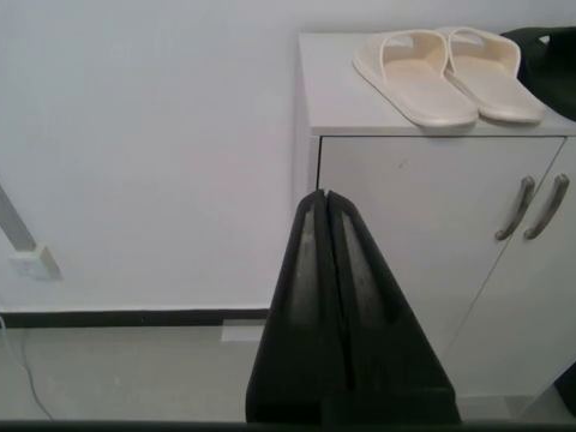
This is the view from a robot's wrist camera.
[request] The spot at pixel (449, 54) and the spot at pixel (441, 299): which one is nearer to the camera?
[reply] The spot at pixel (449, 54)
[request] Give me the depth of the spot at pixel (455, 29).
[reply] 45.6 centimeters
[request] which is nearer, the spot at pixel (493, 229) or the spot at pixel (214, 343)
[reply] The spot at pixel (493, 229)
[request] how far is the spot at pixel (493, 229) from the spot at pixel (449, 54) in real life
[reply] 22.8 centimeters
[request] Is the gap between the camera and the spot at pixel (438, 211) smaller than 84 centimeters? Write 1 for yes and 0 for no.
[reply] 1
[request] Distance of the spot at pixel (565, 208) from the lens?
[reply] 48.5 centimeters
